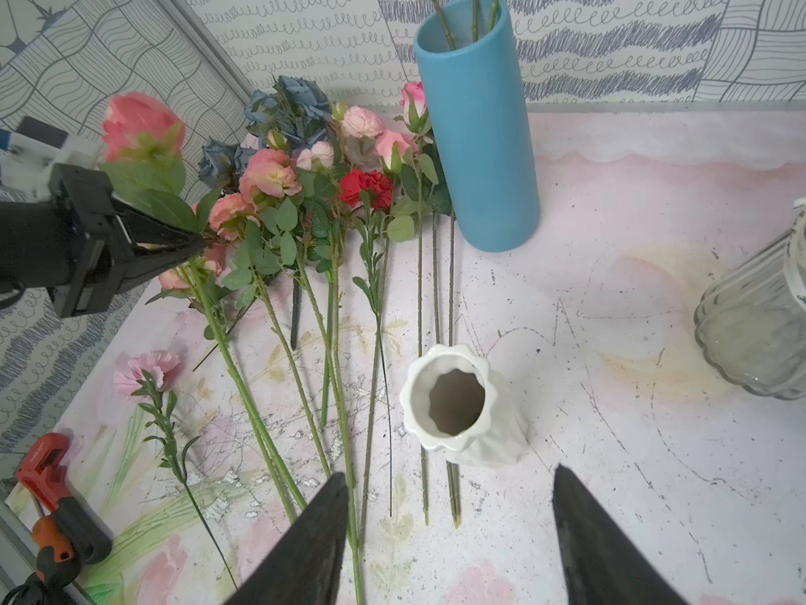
What would it take, sideways and vertically, for the arm to point at the blue vase seen at column 472, row 76 (m)? Leave out the unit. Use signs: + is right and down.
[0.016, -0.110]

my fingertips and the red carnation seen at column 358, row 181, less than 0.6 metres apart? (Y/N)
Y.

What's the approach-axis offset to the blue vase seen at column 472, row 76 from the fingertips (m)? Leave out the unit.
0.217

